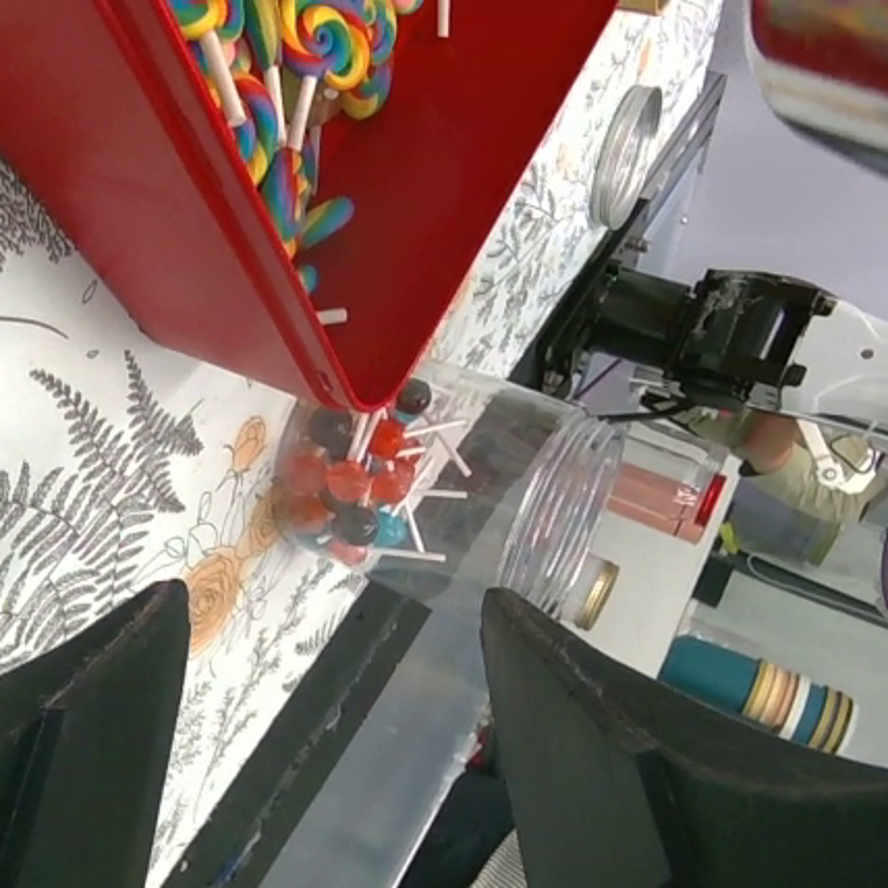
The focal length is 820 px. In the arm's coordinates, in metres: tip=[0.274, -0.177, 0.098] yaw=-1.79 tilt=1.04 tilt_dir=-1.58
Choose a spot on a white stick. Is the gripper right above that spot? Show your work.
White stick: at (212, 46)
Spot straight below the gripper: (19, 461)
Gap right in the image ≈ 0.051 m
Gap up in the image ≈ 0.078 m
Image right, in the arm's axes = (cos(yaw), sin(yaw)) = (cos(-1.79), sin(-1.79)) = (-0.217, -0.976)
Image up, in the arm's axes = (-sin(yaw), cos(yaw)) = (0.976, -0.217)
Move = gap right × image right + gap up × image up = 0.051 × (-0.217, -0.976) + 0.078 × (0.976, -0.217) = (0.065, -0.067) m
New position = tip + move = (0.274, -0.177) + (0.065, -0.067) = (0.339, -0.244) m
Length of the move = √(0.065² + (-0.067)²) = 0.093 m
Lined up (within 0.02 m)? 0.093 ≥ 0.02, so no
